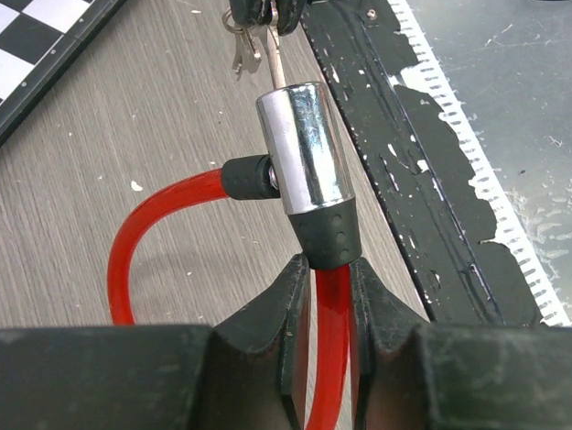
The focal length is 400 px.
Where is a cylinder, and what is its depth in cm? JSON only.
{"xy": [293, 109], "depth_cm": 12.0}
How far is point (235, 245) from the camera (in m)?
0.321
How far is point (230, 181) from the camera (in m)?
0.147
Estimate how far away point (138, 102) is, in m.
0.337
